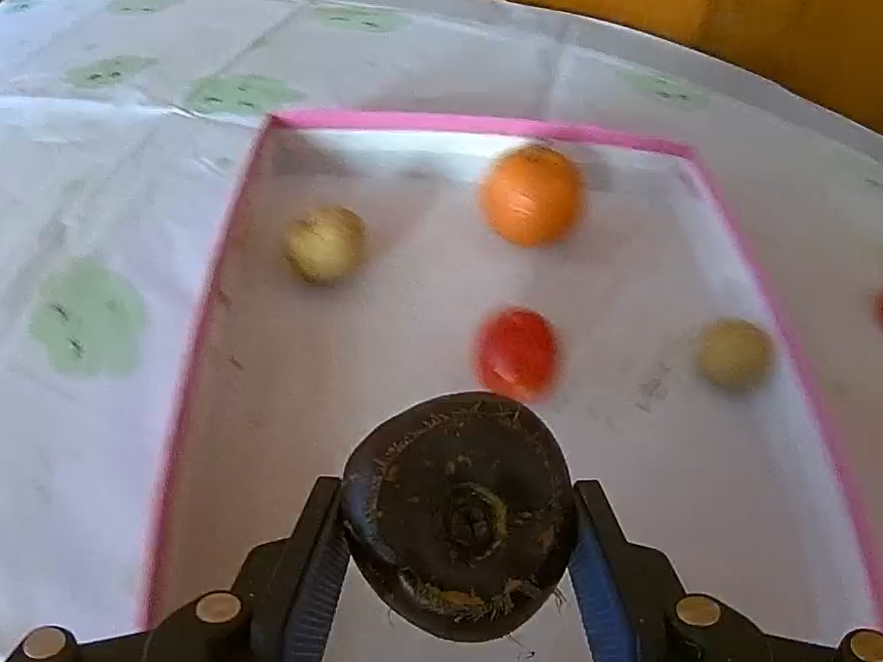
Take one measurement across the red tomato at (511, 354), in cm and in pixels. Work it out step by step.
Actual size ~ 2.5 cm
Endpoints: (475, 354), (559, 354)
Size in pixels = 559 - 475 = 84 px
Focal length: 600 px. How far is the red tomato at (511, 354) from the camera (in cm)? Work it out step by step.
Distance = focal length * actual size / size in pixels = 600 * 2.5 / 84 = 17.9 cm
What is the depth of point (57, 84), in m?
0.29
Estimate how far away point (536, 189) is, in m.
0.21
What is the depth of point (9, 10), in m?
0.39
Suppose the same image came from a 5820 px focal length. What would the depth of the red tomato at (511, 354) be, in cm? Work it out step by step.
Distance = focal length * actual size / size in pixels = 5820 * 2.5 / 84 = 173.2 cm
